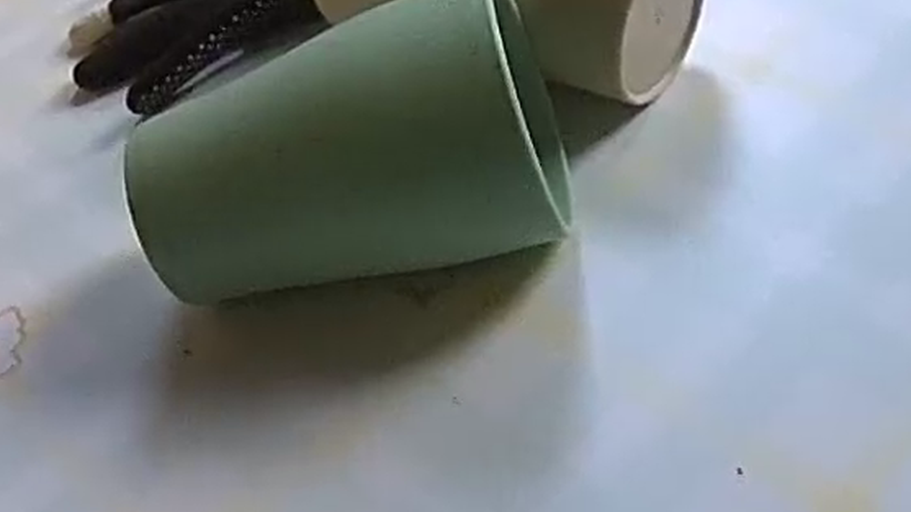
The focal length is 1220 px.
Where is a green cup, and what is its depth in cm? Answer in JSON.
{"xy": [396, 146], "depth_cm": 29.1}
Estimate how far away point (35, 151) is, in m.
0.427
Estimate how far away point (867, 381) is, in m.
0.275
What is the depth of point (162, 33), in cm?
44.1
